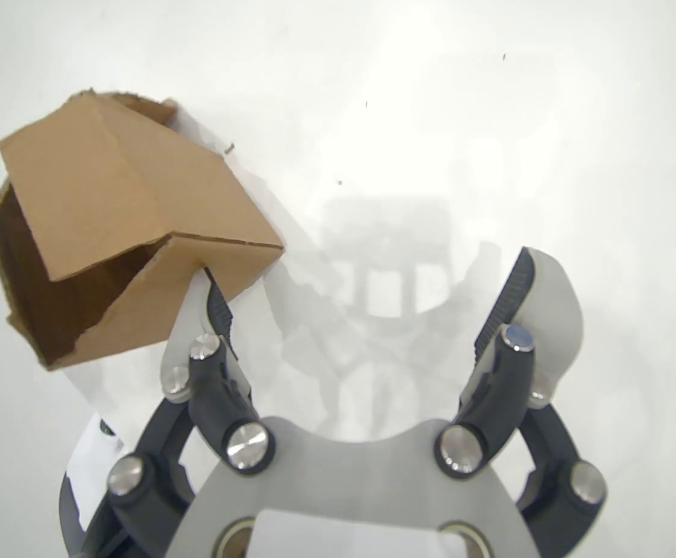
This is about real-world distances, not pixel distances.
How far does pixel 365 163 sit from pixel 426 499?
14.6 cm

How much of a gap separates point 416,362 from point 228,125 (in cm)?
17.9

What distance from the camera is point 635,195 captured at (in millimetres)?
125

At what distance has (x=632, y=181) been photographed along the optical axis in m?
0.125

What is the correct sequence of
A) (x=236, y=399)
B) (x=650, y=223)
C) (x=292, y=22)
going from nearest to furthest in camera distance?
(x=236, y=399)
(x=650, y=223)
(x=292, y=22)

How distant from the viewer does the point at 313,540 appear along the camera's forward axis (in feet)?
0.157

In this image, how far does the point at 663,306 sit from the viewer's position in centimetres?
12.4

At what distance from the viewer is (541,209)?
136 mm

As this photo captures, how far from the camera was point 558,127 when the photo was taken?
0.434 ft

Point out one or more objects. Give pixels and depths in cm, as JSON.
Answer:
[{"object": "carton", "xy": [119, 199], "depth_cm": 9.4}]

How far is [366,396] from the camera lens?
0.521 ft

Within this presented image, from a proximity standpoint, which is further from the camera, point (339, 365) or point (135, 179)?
point (339, 365)

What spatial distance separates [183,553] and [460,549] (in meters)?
0.045

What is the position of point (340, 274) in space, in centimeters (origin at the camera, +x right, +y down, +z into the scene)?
(0.3, -0.3, 16.1)

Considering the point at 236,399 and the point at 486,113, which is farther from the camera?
the point at 486,113

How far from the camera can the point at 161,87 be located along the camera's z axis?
187 mm

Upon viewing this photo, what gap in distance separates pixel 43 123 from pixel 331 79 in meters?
0.137

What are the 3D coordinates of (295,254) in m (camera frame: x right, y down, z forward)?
(-0.023, -0.015, 0.166)
